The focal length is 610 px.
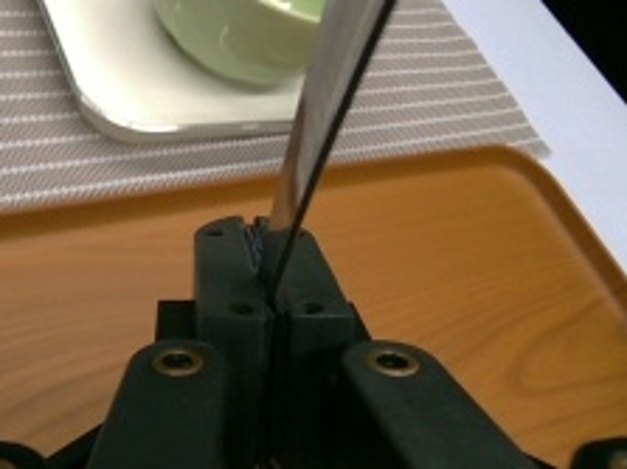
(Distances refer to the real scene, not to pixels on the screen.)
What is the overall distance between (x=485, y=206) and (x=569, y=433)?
12.5 cm

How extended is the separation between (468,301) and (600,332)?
0.280 feet

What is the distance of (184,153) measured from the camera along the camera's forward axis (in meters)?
0.275

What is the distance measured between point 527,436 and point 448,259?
8.9 centimetres

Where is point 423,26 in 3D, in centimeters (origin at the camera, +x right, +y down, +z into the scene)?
(7.1, -14.0, 43.8)

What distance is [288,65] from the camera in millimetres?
287

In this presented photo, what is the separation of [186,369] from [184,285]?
0.165 metres

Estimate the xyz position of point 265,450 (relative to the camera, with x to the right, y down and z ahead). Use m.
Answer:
(-0.007, 0.032, 0.089)

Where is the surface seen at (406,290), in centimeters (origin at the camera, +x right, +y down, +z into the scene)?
(4.1, 2.6, 29.1)

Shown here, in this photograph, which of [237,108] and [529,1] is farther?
[529,1]

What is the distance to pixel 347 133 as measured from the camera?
338 mm

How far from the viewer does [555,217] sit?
1.252 ft

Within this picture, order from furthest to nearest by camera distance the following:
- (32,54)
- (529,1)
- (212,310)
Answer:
(529,1) > (32,54) > (212,310)

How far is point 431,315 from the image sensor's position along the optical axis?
0.290 meters

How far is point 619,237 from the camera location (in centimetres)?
41.2

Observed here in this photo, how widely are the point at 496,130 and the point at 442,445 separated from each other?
1.220 ft

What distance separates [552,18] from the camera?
0.553m

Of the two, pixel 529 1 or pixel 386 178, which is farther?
pixel 529 1

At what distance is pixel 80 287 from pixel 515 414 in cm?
19.6

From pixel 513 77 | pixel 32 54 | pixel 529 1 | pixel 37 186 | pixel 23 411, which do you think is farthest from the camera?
pixel 529 1

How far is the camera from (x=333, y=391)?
82 mm

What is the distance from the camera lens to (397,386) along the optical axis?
74 millimetres

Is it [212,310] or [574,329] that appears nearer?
[212,310]
